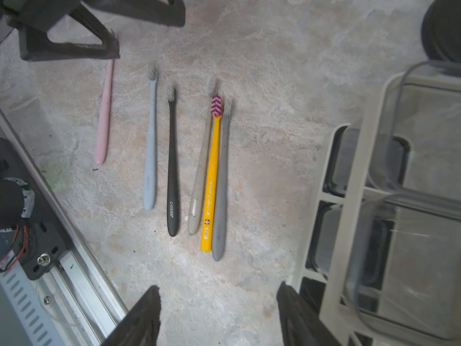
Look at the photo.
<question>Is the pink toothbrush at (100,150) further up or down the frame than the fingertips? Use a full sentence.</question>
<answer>The pink toothbrush at (100,150) is further up in the frame.</answer>
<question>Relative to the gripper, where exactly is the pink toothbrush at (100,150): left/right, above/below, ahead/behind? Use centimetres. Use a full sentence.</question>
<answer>In the tool frame, the pink toothbrush at (100,150) is offset from the fingertips by 17.1 cm to the left, 0.4 cm up and 20.1 cm forward.</answer>
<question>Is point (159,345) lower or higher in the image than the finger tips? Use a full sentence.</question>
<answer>Point (159,345) is lower in the image.</answer>
